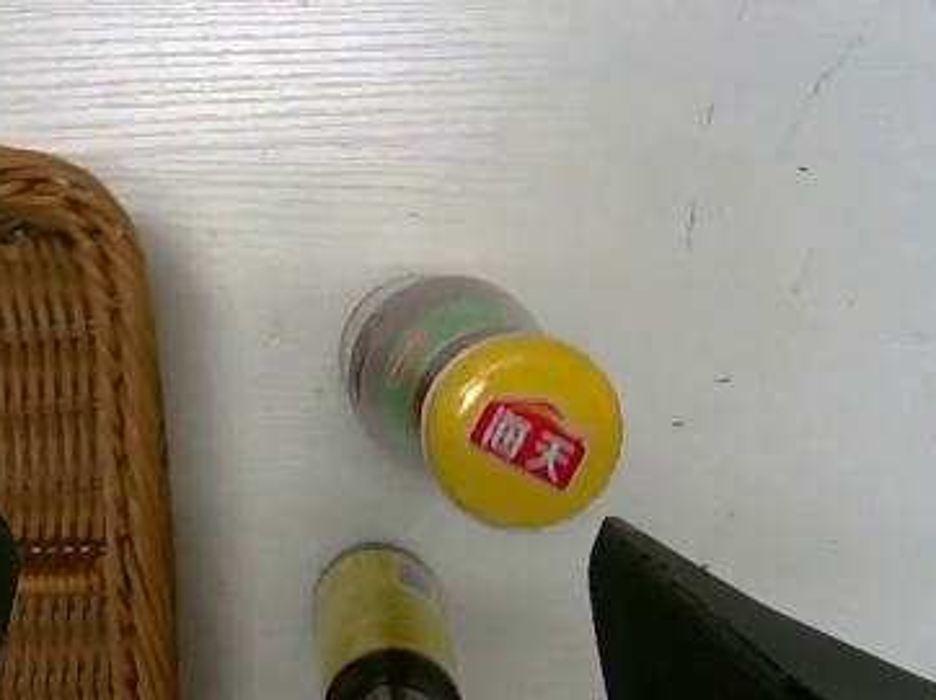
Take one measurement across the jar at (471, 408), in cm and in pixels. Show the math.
Real size ≈ 3.1 cm
Opposite edges: (424, 467), (538, 326)
Apparent size = √((538 - 424)² + (467 - 326)²) = 181 px
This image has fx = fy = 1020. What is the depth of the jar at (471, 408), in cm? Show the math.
Distance from the camera = focal length · real size / apparent size = 1020 · 3.1 / 181 = 17.5 cm
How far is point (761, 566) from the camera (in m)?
0.368
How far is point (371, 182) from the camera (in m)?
0.346
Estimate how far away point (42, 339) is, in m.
0.342
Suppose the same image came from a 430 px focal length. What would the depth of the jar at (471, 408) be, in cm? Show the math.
Distance from the camera = focal length · real size / apparent size = 430 · 3.1 / 181 = 7.4 cm
